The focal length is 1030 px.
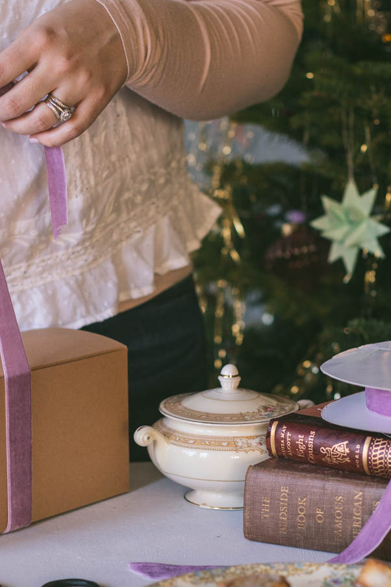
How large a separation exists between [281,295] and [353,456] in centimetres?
116

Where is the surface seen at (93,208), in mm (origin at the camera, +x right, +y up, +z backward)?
(-97, 81, -989)

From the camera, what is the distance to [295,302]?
1868mm

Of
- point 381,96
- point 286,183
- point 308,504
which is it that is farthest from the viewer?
point 286,183

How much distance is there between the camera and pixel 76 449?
0.83 metres

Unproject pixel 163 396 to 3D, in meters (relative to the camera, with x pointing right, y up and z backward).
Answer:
(-0.03, -0.11, -1.07)

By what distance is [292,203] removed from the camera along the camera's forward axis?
6.60 ft

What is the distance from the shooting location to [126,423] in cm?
87

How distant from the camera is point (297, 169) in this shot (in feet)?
6.50

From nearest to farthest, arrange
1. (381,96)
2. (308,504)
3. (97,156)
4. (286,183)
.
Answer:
(308,504)
(97,156)
(381,96)
(286,183)

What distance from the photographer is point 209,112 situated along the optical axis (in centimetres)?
104

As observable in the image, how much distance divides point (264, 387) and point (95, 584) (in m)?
1.45

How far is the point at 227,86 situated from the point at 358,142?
780 mm

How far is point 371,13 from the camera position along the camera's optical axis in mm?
1791

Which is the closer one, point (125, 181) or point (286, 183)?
point (125, 181)

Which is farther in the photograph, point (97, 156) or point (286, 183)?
point (286, 183)

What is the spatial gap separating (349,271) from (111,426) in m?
0.98

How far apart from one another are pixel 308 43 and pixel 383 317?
51cm

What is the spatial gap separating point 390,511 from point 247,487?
4.7 inches

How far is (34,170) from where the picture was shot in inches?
37.4

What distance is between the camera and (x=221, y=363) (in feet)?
6.94

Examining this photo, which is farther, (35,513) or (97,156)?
(97,156)

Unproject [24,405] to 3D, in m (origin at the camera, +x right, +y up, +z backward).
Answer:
(-0.13, -0.08, -0.77)
